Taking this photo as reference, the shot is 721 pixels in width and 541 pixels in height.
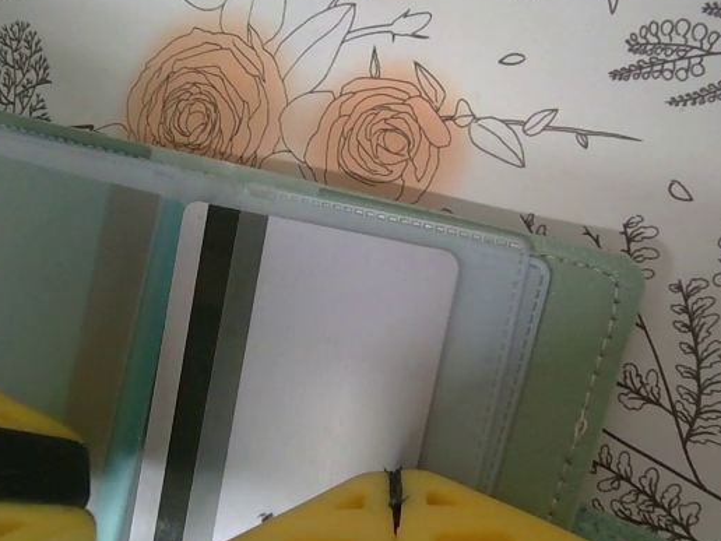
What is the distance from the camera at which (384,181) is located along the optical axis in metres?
0.103

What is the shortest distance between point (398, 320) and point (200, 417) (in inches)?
1.72

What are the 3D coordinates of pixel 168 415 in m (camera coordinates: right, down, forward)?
(-0.038, 0.029, 0.107)

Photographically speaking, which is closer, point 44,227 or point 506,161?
point 506,161

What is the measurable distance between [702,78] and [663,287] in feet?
0.110

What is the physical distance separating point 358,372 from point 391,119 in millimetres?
47

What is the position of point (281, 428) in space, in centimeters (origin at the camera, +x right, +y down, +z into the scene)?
(-1.4, 2.9, 9.9)

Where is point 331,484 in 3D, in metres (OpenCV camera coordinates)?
(-0.005, 0.038, 0.097)

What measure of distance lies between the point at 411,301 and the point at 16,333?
89 mm

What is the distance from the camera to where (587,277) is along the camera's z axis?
86 mm

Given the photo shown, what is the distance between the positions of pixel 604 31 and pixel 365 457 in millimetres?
83

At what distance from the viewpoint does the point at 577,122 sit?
9.1 cm

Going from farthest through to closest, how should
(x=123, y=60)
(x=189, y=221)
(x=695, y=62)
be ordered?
1. (x=123, y=60)
2. (x=189, y=221)
3. (x=695, y=62)

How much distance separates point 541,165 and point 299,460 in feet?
0.222

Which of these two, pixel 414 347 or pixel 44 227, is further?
pixel 44 227

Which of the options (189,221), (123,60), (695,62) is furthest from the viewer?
(123,60)

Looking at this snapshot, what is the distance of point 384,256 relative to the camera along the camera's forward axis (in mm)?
94

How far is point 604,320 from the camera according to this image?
8.6cm

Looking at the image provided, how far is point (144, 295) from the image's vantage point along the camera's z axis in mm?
110

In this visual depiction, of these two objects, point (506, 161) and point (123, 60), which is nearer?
point (506, 161)

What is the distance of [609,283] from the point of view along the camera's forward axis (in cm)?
8.6

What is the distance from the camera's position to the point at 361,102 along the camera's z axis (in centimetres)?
10.6

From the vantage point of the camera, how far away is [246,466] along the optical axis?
10.2 cm
